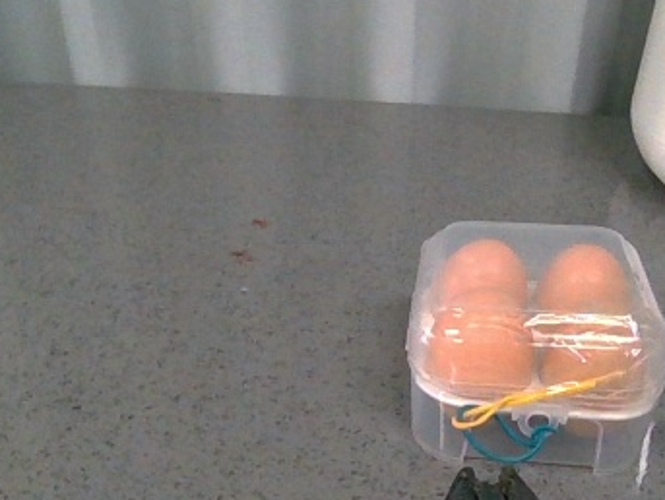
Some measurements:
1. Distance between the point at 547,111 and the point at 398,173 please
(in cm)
Approximately 23.3 centimetres
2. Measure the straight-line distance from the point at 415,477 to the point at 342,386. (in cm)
Approximately 6.5 centimetres
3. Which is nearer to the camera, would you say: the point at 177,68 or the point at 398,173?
The point at 398,173
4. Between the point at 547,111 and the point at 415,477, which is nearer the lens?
The point at 415,477
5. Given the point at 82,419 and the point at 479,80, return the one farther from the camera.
The point at 479,80
